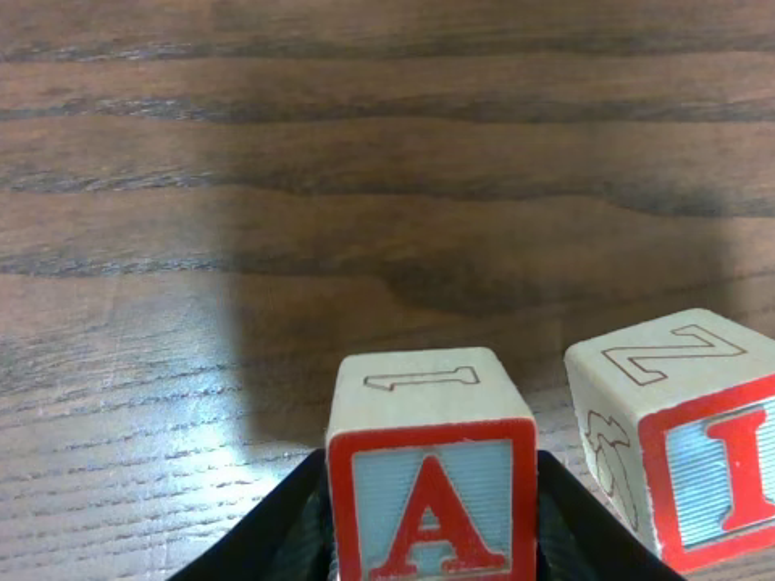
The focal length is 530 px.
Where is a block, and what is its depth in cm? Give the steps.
Pixel: (431, 434)
Opposite edges: (328, 465), (535, 463)
Apparent size = sqrt((535 - 328)^2 + (465 - 463)^2) = 207 px
Actual size: about 2.9 cm
Depth = focal length * actual size / apparent size = 530 * 2.9 / 207 = 7.4 cm
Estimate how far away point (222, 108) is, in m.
0.09
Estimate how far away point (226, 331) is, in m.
0.10
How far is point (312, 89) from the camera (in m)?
0.09
